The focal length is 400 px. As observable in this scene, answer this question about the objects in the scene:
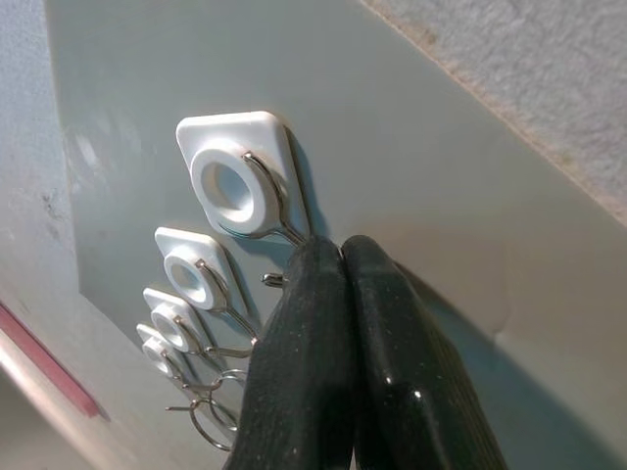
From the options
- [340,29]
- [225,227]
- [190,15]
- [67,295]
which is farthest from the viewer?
[67,295]

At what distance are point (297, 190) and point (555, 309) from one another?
0.069 m

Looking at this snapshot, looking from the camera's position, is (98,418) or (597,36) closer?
(597,36)

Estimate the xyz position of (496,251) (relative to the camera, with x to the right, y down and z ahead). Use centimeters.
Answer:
(4.0, 0.4, 8.6)

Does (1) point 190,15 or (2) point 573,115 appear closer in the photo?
(2) point 573,115

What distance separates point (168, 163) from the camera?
147 mm

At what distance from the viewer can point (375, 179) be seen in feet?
0.310

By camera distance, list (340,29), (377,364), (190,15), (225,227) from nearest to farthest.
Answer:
(377,364) → (340,29) → (190,15) → (225,227)

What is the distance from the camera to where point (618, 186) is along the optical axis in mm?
69

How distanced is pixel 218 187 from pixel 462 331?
84 mm

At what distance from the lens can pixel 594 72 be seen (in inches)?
2.55

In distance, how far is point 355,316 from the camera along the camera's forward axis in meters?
0.073

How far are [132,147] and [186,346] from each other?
0.370ft

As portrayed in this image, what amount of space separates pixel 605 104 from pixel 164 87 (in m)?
0.115

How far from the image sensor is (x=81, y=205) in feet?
0.733

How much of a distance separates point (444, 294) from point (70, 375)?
0.713 m

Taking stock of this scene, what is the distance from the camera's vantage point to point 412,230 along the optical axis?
9.5 cm

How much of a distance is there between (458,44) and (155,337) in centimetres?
24.7

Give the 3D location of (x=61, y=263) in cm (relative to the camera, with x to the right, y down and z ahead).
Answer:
(-20.4, 2.7, 32.1)

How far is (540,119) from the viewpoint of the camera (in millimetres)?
72

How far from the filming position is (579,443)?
0.100 metres

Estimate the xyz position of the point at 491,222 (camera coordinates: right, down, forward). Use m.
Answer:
(0.038, -0.002, 0.083)

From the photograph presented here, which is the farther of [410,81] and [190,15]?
[190,15]
